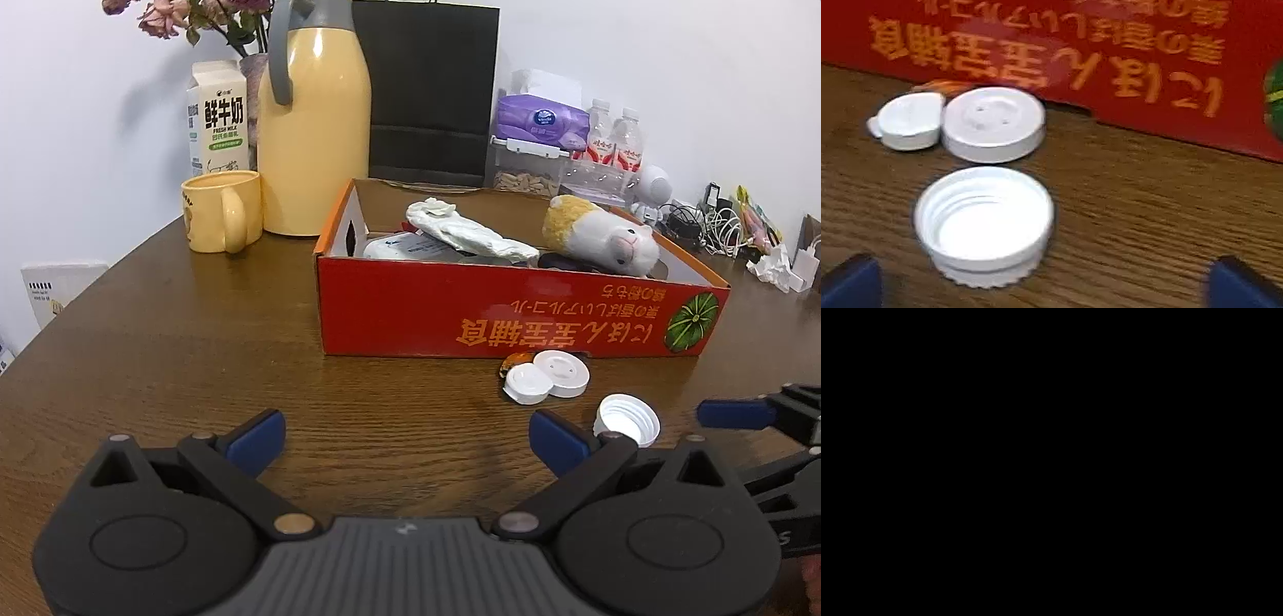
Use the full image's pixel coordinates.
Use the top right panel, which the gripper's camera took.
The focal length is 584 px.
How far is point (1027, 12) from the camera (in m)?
0.215
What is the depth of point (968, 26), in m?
0.229
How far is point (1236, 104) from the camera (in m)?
0.206
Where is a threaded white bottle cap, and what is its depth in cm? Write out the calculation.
Location: (985, 230)
Edge pixels: (913, 227), (1053, 227)
Apparent size = 1053 - 913 = 140 px
Actual size ≈ 4.2 cm
Distance = focal length * actual size / apparent size = 584 * 4.2 / 140 = 17.5 cm
